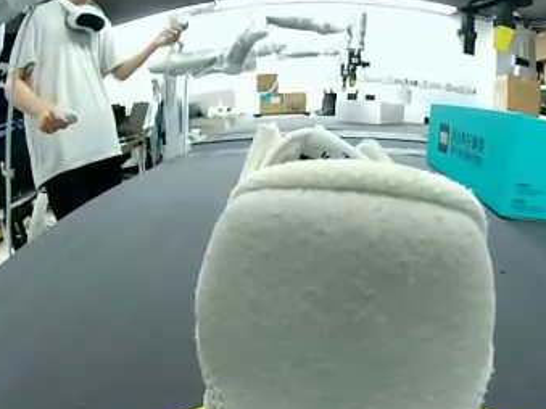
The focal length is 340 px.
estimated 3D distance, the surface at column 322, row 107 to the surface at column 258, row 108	859 mm.
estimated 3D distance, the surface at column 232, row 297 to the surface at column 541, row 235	403 mm.
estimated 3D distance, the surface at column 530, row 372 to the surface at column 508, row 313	60 mm.
